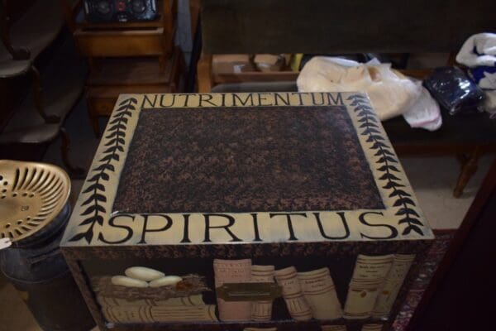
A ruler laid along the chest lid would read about 0.69 metres.
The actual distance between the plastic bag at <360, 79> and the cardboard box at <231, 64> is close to 0.62 metres.
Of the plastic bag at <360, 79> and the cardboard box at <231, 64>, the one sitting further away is the cardboard box.
